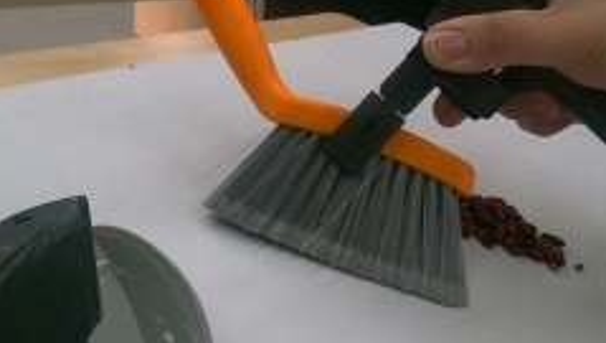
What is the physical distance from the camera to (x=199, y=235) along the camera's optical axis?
0.958 feet

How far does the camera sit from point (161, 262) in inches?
8.93

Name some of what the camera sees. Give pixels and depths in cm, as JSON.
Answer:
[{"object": "bristles", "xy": [356, 217], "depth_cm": 27.9}, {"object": "beans", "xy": [513, 232], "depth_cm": 34.1}]

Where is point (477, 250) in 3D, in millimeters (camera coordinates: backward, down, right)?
(-326, 47, 105)

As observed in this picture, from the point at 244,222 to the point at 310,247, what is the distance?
37 millimetres

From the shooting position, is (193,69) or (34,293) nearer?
(34,293)

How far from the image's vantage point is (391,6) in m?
1.216

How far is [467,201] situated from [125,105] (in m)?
0.250

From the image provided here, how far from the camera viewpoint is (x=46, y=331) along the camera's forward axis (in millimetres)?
73

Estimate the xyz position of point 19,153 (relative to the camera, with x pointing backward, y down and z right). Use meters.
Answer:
(-0.326, -0.010, -0.167)

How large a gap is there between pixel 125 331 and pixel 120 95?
9.18 inches

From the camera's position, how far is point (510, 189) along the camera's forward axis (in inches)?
15.65

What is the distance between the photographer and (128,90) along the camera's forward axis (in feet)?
1.388

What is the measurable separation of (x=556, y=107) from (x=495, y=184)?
0.145m

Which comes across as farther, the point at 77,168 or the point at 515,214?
the point at 515,214

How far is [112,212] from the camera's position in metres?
0.294

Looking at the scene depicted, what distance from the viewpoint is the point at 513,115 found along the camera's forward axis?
0.895ft

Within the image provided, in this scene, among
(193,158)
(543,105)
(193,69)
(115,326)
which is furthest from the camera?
(193,69)
